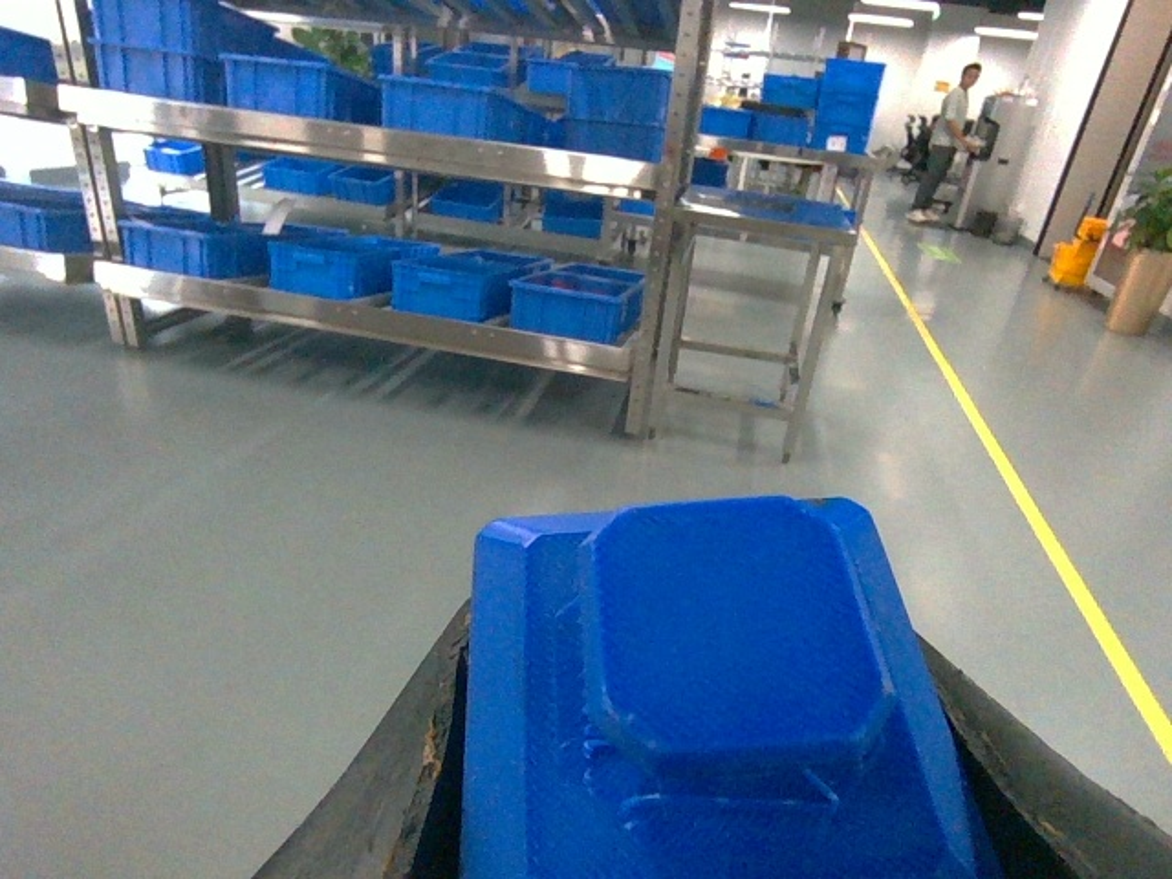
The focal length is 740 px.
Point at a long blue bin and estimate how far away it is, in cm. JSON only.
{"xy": [702, 694], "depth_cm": 6.3}
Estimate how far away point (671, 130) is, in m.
2.054
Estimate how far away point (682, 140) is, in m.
2.064
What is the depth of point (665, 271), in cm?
224.0
